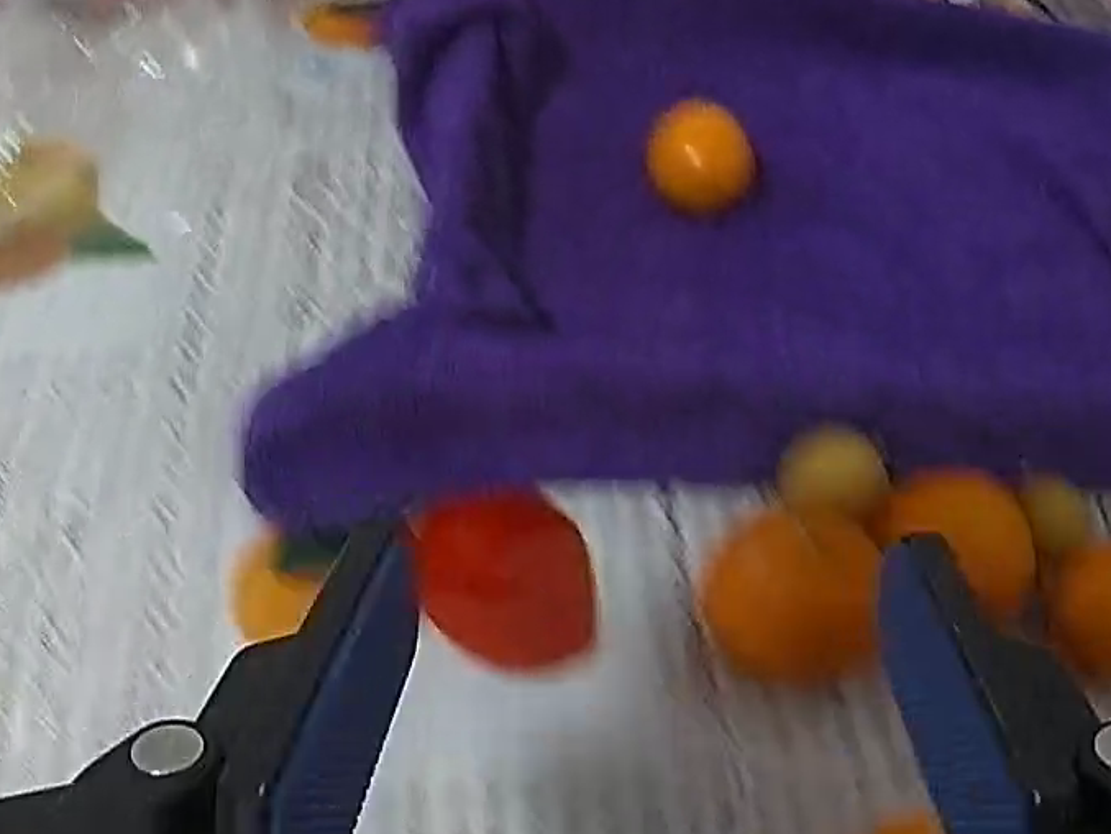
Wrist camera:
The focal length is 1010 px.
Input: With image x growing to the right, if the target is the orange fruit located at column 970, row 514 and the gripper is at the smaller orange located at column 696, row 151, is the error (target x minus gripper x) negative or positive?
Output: positive
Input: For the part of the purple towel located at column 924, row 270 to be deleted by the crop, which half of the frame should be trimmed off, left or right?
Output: right
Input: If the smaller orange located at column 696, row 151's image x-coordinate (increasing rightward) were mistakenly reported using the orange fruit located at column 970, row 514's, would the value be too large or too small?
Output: too large
